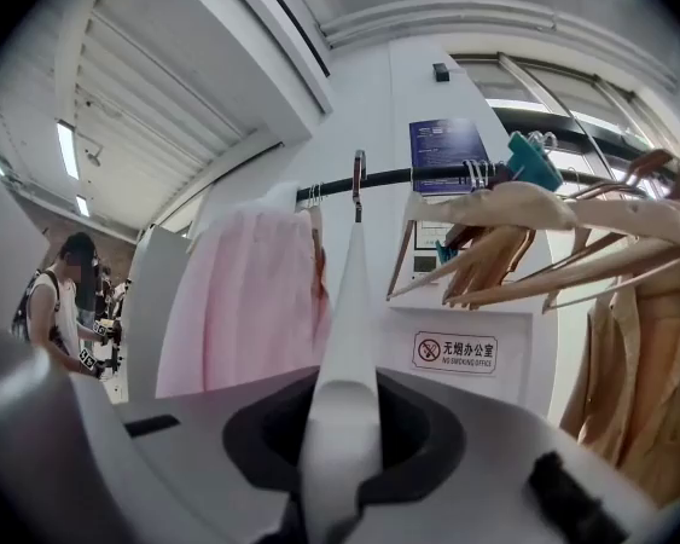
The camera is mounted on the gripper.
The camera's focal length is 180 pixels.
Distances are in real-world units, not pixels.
distance point x=375, y=158 to point x=209, y=179: 179.6cm
camera-to-point x=227, y=375 distance: 9.1cm
measured depth of point x=291, y=166: 104.2cm
depth offset point x=311, y=146 relative to point x=413, y=364: 54.5cm
distance camera to point x=501, y=348: 38.3cm
point x=311, y=146 to point x=291, y=166 dist: 17.5cm
proximity winner point x=209, y=179 vs point x=375, y=158: point x=375, y=158
straight-line distance point x=501, y=348 to point x=413, y=364: 26.2cm
